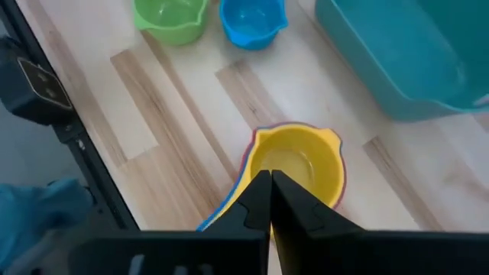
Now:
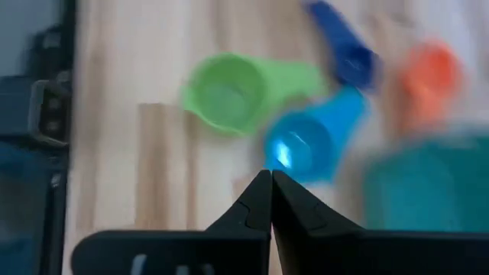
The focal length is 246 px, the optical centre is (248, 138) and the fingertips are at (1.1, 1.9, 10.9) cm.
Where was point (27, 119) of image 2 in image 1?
[27, 86]
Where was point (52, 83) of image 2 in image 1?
[28, 62]
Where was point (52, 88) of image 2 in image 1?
[33, 65]
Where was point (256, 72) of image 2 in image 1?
out of view
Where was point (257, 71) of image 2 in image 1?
out of view
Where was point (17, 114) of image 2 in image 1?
[18, 86]
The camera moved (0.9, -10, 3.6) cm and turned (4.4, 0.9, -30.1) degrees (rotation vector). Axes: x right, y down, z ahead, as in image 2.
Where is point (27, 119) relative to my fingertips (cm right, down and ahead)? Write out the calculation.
Same point in image 1: (27, 86)
Lens distortion: small
Without the rotation = (27, 86) rotated by (-4.4, -0.9, 30.1) degrees = (77, 2)
Shift in y = 2 - 119 = -117 px
Pixels from centre = 2 - 138 = -136 px
Depth = (focal length * move down - pixels from centre * move ahead) / shift = (246 * (-10) - (-136) * 3.6) / (-117) = (-2460 - (-489.6)) / (-117) = -1970.4 / (-117) = 16.8 cm
Right of the camera: about -15.3 cm
Down from the camera: about -1.3 cm
From the fingertips = (right, down, depth) - fingertips = (-15.3, -1.3, 16.8) - (1.1, 1.9, 10.9) = (-16.4, -3.2, 5.9) cm
Between the fingers? no
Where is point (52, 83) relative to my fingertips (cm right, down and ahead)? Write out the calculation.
Same point in image 1: (28, 62)
Lens distortion: small
Without the rotation = (28, 62) rotated by (-4.4, -0.9, 30.1) degrees = (91, -17)
Shift in y = -17 - 83 = -100 px
Pixels from centre = -17 - 138 = -155 px
Depth = (focal length * move down - pixels from centre * move ahead) / shift = (246 * (-10) - (-155) * 3.6) / (-100) = (-2460 - (-558)) / (-100) = -1902 / (-100) = 19.0 cm
Right of the camera: about -15.3 cm
Down from the camera: about -4.3 cm
From the fingertips = (right, down, depth) - fingertips = (-15.3, -4.3, 19.0) - (1.1, 1.9, 10.9) = (-16.4, -6.2, 8.1) cm
Between the fingers? no
